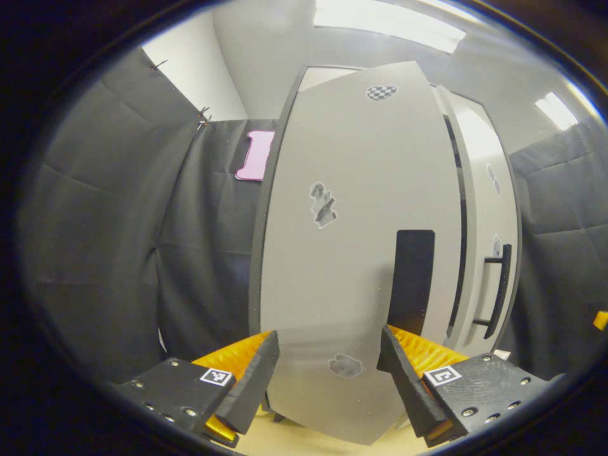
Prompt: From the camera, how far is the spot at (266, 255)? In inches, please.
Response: 13.8 in.

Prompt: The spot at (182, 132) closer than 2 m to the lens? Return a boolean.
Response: True

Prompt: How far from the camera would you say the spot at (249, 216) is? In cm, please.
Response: 99.8 cm.

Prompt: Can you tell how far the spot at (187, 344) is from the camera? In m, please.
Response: 0.801 m.

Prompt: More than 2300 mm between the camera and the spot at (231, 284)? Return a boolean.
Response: False

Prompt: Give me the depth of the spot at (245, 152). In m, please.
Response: 1.060 m.

